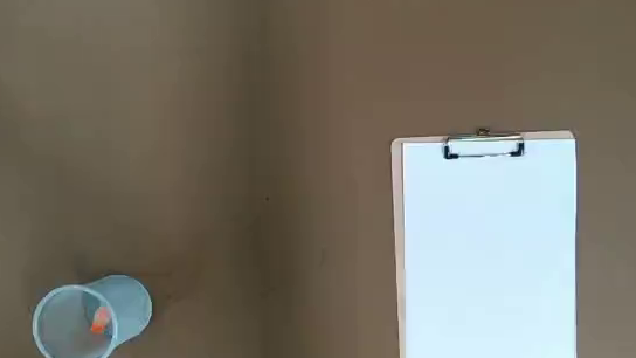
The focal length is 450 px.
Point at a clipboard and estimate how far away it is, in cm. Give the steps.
Pixel: (484, 199)
Opposite edges: (396, 260), (575, 252)
Apparent span = sqrt((575 - 396)^2 + (260 - 252)^2) = 179 px
True span: about 22.4 cm
Distance from the camera = focal length * true span / apparent span = 450 * 22.4 / 179 = 56.3 cm
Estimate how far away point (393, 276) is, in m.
0.56
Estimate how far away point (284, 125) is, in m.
0.56
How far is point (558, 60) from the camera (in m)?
0.55
